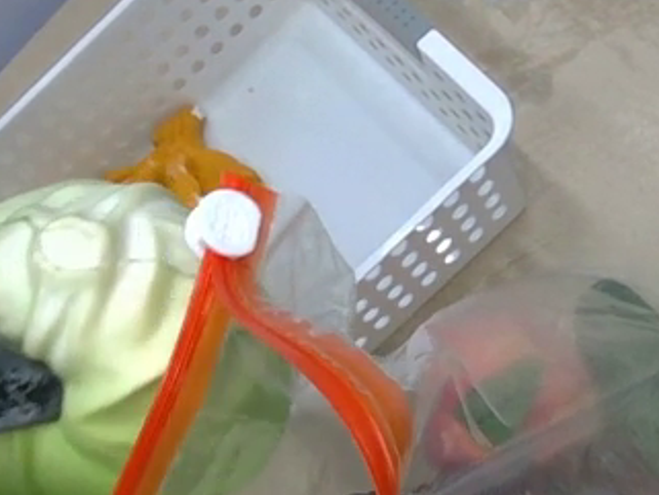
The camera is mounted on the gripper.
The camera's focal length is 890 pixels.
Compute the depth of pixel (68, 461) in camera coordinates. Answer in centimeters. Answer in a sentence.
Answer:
The estimated depth of pixel (68, 461) from the camera is 22.6 cm.
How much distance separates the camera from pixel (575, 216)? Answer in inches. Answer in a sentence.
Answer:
Measured from the camera, pixel (575, 216) is 16.6 in away.
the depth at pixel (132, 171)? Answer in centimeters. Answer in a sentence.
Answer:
Relative to the camera, pixel (132, 171) sits at a depth of 53.0 cm.
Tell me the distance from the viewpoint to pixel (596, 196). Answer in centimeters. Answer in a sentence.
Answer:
Pixel (596, 196) is at a depth of 42.2 cm.
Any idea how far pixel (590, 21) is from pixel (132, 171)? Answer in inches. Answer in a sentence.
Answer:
distance from pixel (590, 21) to pixel (132, 171) is roughly 10.6 in
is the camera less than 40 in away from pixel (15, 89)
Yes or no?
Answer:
yes
